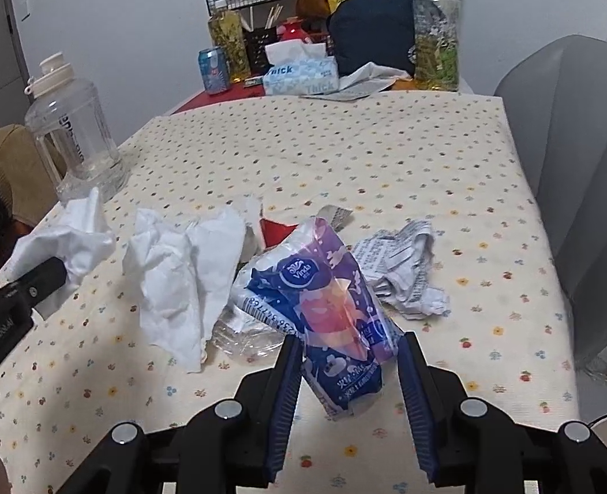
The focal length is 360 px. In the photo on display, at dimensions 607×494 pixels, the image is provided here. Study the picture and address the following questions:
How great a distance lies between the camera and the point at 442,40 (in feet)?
1.699

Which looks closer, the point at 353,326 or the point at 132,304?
the point at 353,326

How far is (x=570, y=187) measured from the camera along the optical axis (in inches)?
20.15

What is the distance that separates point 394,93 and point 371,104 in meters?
0.053

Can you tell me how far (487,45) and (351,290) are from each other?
3.443 ft

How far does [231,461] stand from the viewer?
0.064 metres

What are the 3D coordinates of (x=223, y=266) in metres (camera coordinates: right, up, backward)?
(-0.052, -0.012, -0.224)

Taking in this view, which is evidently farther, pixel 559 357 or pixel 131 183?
pixel 131 183

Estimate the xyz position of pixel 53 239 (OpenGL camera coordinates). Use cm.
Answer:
(-15.6, 0.5, -18.0)

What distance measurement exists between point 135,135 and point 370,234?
1.925ft

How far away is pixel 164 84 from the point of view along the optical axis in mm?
1146

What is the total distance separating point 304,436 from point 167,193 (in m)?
0.349

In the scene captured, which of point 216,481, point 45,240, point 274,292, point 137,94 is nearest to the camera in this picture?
point 216,481

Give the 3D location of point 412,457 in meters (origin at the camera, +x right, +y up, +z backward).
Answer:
(0.056, -0.115, -0.161)

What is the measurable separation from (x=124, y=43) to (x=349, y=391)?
1.434 meters

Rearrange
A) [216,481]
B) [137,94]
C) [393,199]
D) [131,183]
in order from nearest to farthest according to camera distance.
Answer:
[216,481] < [393,199] < [131,183] < [137,94]

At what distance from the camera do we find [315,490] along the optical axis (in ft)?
0.518

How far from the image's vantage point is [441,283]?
250 mm

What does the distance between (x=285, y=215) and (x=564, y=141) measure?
1.781 feet

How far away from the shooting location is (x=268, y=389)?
0.087m

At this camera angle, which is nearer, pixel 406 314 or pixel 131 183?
pixel 406 314

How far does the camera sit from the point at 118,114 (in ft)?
4.176

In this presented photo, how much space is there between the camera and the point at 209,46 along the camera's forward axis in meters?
1.021
